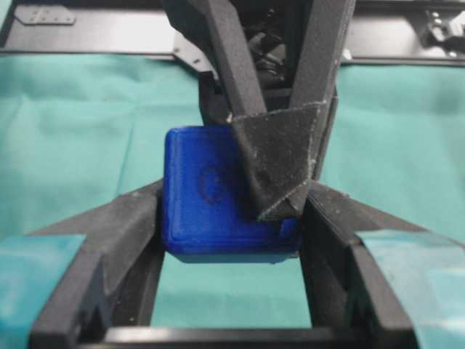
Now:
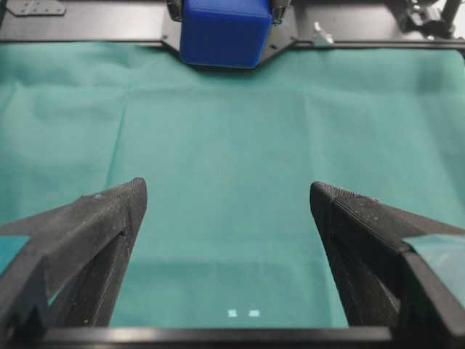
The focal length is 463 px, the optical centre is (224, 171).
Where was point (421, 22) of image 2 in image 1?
[442, 37]
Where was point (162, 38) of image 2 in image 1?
[174, 52]
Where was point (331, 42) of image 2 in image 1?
[349, 58]
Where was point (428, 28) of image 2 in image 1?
[450, 44]
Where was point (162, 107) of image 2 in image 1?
[172, 124]
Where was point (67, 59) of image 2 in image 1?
[75, 72]
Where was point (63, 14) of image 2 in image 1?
[73, 24]
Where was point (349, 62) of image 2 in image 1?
[367, 79]
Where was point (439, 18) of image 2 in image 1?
[461, 34]
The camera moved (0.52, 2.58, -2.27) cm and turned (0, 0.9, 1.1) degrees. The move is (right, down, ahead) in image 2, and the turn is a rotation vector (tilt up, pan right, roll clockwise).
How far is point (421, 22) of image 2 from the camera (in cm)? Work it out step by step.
Match in image 1: (442, 37)
Lens distortion: small
Without the rotation = (442, 37) rotated by (0, -0.9, -1.1) degrees = (431, 34)
Disparity in y = 34 − 22 = 12 px
Pixels from centre = 34 − 171 = -137 px
Depth = (focal length × move down − pixels from centre × move ahead) ÷ disparity = (463 × 2.58 − (-137) × (-2.27)) ÷ 12 = (1194.54 − 310.99) ÷ 12 = 883.55 ÷ 12 = 73.6 cm
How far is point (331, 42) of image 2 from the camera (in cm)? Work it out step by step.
Match in image 1: (349, 58)
Lens distortion: small
Without the rotation = (349, 58) rotated by (0, -0.9, -1.1) degrees = (339, 56)
Disparity in y = 56 − 42 = 14 px
Pixels from centre = 56 − 171 = -115 px
Depth = (focal length × move down − pixels from centre × move ahead) ÷ disparity = (463 × 2.58 − (-115) × (-2.27)) ÷ 14 = (1194.54 − 261.05) ÷ 14 = 933.49 ÷ 14 = 66.7 cm
